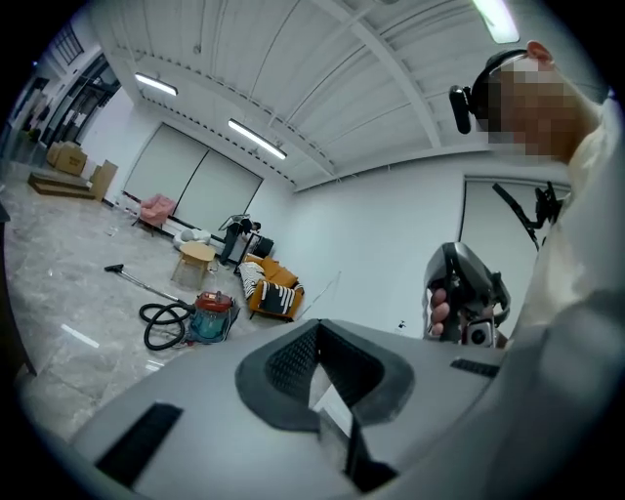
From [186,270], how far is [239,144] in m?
3.325

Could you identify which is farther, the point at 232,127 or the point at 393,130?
the point at 232,127

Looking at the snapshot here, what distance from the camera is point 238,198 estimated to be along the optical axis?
3748mm

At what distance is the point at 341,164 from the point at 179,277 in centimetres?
331.6

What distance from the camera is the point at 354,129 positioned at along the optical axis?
5.492ft

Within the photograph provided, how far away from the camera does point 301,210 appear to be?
3573 millimetres

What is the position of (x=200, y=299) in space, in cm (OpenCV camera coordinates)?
(-95.0, 41.6, 101.4)

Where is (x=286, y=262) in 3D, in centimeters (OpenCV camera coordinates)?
(-59.3, 26.8, 304.0)

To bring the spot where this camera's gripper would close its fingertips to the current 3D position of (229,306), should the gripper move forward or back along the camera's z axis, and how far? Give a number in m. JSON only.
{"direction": "forward", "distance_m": 1.060}

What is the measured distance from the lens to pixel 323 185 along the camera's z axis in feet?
10.559

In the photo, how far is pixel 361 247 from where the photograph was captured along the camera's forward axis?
175.7 cm

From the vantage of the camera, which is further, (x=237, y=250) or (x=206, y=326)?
(x=237, y=250)

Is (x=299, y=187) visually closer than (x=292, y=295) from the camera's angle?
No

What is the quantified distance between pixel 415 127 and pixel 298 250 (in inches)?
104.40

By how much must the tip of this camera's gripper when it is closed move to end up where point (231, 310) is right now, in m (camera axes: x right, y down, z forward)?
(-0.771, 0.505, 1.087)

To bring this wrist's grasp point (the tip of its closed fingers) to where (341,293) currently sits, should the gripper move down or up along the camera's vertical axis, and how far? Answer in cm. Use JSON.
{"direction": "down", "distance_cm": 47.2}

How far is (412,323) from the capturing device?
1023 millimetres

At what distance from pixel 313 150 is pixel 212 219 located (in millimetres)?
3137

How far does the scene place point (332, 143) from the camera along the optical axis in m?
2.113

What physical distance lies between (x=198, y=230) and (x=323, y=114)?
3627mm

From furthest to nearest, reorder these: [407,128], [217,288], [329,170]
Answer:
[329,170] > [217,288] > [407,128]

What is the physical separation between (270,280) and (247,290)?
1.729ft

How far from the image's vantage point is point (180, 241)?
8.113ft

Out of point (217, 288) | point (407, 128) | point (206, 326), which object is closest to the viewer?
point (206, 326)

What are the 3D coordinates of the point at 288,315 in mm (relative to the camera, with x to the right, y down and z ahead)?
(-390, 982, 2048)

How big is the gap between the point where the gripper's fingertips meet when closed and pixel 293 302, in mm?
2091

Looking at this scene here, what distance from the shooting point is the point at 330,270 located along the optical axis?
2002 millimetres
